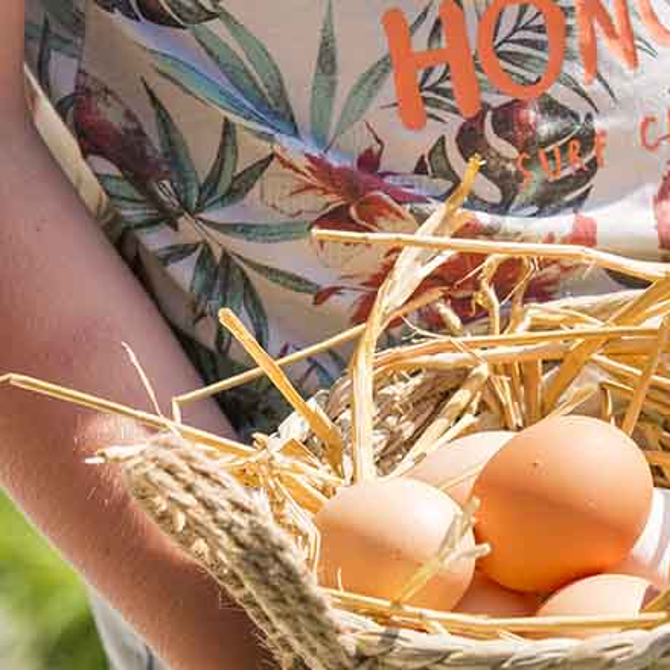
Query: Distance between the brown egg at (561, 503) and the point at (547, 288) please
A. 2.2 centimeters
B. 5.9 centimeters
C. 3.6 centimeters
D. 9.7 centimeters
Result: D
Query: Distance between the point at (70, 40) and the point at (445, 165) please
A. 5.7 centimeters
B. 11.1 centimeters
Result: B
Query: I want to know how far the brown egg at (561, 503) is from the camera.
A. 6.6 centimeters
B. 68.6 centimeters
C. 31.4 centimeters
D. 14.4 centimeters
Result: B
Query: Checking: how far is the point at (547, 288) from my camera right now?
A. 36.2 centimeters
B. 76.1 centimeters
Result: B
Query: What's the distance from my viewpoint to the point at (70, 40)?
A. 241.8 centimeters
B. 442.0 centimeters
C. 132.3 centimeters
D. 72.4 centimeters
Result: D
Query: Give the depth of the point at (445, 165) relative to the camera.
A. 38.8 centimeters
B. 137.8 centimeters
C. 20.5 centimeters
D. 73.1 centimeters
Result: D
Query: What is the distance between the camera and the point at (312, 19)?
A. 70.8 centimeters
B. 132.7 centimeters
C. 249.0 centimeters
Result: A
